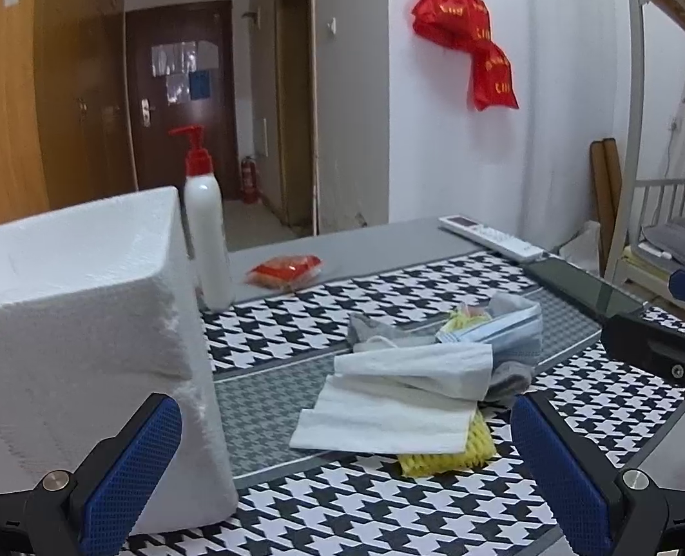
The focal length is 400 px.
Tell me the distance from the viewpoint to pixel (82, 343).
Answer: 125mm
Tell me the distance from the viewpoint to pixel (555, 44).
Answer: 1509mm
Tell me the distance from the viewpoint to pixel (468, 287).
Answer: 458mm
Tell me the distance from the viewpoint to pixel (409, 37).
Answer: 1260mm
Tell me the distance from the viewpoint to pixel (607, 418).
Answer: 249mm
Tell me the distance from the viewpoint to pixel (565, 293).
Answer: 415mm
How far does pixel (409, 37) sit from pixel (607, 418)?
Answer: 1423mm
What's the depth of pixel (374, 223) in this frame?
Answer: 1662mm
